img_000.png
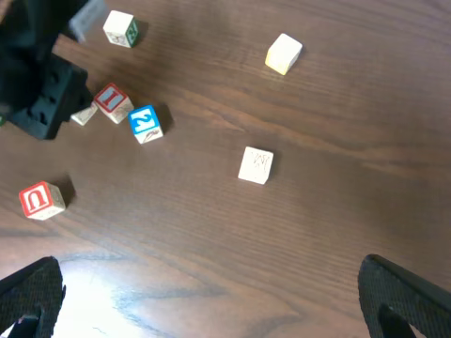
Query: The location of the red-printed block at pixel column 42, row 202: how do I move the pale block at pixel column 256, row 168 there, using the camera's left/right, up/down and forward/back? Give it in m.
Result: 0.225 to the left; 0.036 down; 0.005 back
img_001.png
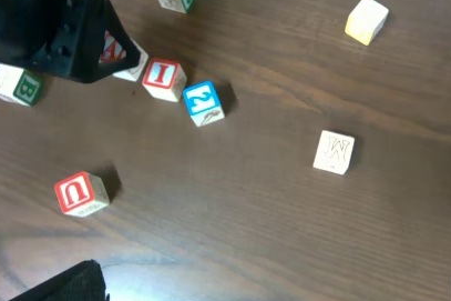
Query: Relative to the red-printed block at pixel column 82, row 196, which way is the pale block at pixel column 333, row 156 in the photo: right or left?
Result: right
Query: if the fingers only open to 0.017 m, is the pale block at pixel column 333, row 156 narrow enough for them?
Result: no
